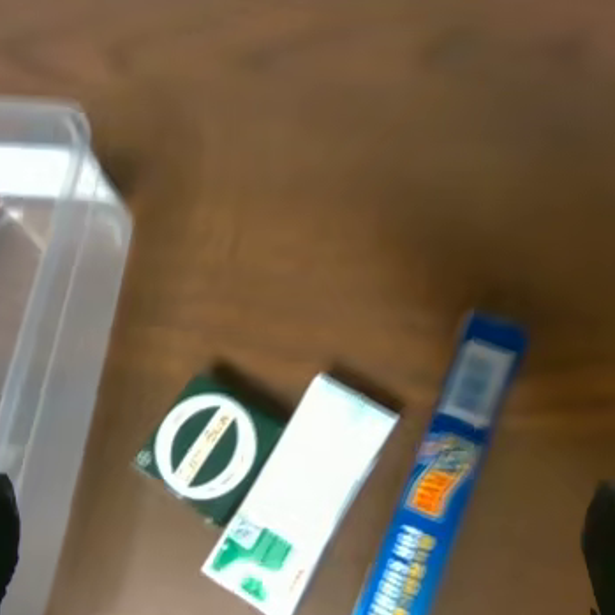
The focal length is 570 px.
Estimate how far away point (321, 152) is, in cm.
39.2
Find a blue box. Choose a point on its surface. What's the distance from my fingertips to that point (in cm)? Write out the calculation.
Where the fingertips would meet: pixel (298, 524), depth ≈ 9.5 cm
Blue box: pixel (397, 598), depth ≈ 21.1 cm
Forward = object depth - fingertip depth = 21.1 - 9.5 = 11.6 cm
Right of the fingertips ≈ 3.6 cm
Down from the fingertips ≈ 7.0 cm
Distance = √(forward² + right² + down²) = √(11.6² + 3.6² + 7.0²) = 14.0 cm
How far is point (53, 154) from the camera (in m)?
0.35
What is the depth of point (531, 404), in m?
0.33
